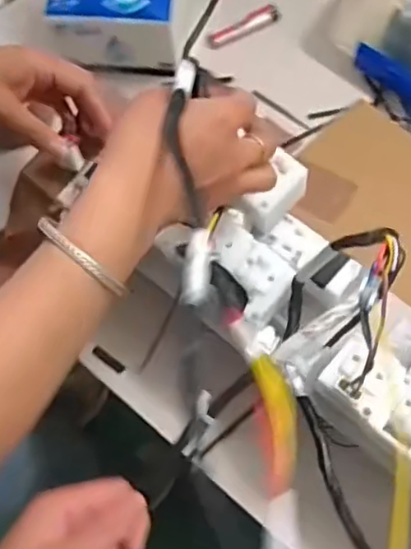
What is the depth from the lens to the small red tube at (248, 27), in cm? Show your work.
Opposite edges: (207, 45), (279, 9)
Real size parallel to the image plane ≈ 8.5 cm
Size in the image = √((279 - 207)² + (45 - 9)²) = 80 px
Focal length ≈ 650 px
Depth = focal length × real size / size in the image = 650 × 8.5 / 80 = 69.1 cm
